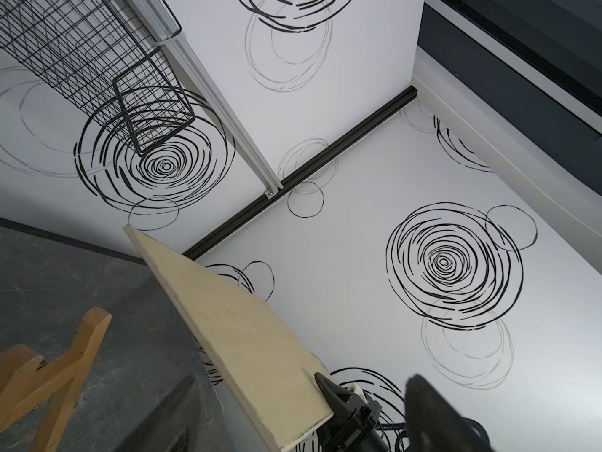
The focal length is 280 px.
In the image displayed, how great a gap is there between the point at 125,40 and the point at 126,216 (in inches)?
15.37

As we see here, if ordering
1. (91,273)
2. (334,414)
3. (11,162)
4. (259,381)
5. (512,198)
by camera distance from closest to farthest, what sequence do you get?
1. (259,381)
2. (334,414)
3. (11,162)
4. (91,273)
5. (512,198)

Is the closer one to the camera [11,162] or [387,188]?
[11,162]

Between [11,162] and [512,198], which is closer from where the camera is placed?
[11,162]

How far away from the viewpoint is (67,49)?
0.39 meters

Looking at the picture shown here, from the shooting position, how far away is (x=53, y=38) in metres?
0.37

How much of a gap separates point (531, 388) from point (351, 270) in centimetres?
45.9

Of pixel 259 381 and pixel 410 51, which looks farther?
pixel 410 51

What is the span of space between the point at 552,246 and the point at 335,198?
0.56 meters

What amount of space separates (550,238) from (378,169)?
0.46 metres

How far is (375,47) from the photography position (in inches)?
27.48

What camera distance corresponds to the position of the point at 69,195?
1.831 ft

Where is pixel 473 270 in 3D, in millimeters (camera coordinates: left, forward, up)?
(-441, 715, -105)

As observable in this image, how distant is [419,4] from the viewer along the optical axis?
2.182ft

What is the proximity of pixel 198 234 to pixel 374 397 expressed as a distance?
64.6cm

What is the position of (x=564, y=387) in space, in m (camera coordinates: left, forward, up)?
(-0.569, 0.602, -0.326)

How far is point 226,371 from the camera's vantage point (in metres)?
0.25

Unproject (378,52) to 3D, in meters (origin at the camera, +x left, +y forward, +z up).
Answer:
(-0.199, 0.716, 0.414)

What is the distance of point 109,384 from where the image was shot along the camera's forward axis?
49.1cm

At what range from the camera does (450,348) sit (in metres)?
0.68

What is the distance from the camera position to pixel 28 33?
0.36m

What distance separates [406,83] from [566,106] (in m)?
1.48

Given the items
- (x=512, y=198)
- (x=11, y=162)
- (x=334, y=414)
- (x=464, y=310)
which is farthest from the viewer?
(x=512, y=198)
